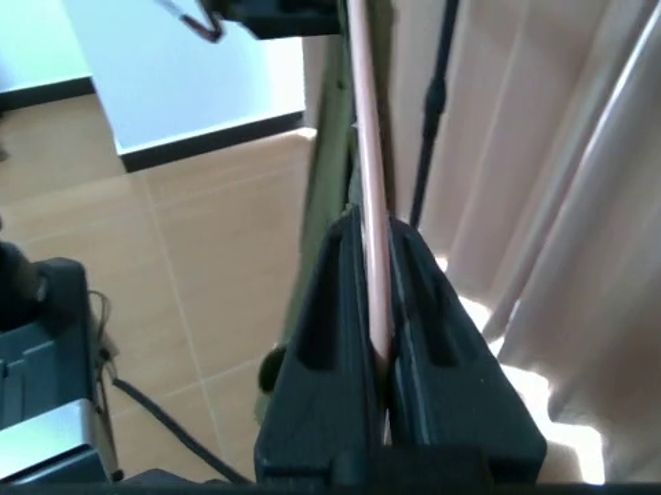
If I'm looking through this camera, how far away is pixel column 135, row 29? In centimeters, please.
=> 154.2 centimeters
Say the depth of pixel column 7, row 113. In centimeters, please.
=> 225.7 centimeters
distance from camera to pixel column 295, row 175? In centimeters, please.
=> 177.6 centimeters
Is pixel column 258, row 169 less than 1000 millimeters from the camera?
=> no
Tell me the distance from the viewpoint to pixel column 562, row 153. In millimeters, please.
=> 725 millimeters
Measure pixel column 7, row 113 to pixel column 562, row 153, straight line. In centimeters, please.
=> 260.5 centimeters
